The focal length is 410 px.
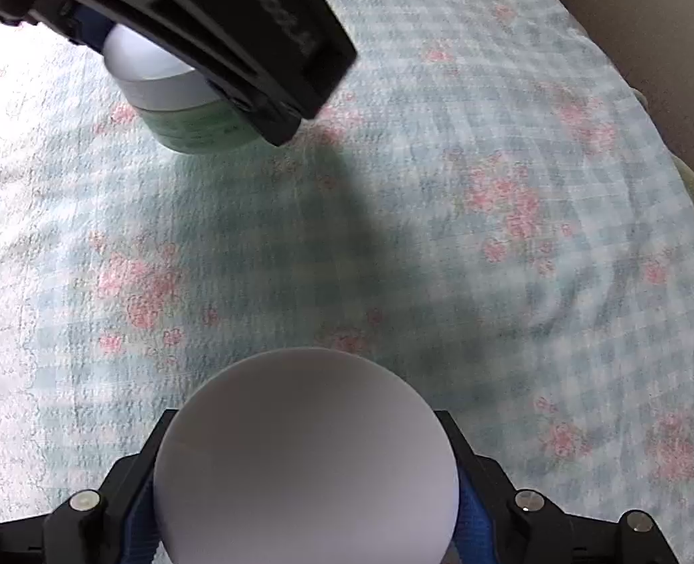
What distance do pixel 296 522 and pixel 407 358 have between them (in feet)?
0.312

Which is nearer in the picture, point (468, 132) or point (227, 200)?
point (227, 200)

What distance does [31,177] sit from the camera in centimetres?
17.5

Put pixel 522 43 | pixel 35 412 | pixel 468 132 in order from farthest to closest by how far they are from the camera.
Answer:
pixel 522 43
pixel 468 132
pixel 35 412

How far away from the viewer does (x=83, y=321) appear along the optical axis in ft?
0.514

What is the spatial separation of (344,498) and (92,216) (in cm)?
17.5

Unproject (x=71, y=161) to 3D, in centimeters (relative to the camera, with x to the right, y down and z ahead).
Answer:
(-14.6, -6.9, 17.9)

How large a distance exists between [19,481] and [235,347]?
129mm

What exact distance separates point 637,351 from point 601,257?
51 mm

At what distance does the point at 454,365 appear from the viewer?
162 mm

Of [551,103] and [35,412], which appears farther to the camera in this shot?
[551,103]

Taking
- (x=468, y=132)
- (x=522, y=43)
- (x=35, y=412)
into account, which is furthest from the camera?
(x=522, y=43)

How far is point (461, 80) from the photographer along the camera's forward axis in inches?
8.32

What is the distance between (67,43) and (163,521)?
31.0 centimetres

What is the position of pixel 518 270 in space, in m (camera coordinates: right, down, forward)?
(0.079, -0.006, 0.177)

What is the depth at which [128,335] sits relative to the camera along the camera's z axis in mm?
157

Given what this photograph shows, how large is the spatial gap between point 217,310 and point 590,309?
173 mm

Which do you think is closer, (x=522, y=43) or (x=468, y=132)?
(x=468, y=132)

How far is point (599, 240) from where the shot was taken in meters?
0.186

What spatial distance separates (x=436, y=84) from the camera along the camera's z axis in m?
0.208

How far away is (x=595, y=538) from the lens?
0.063 metres

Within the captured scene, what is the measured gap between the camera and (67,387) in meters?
0.146

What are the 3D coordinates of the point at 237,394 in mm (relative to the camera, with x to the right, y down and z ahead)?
(-24, 25, 86)
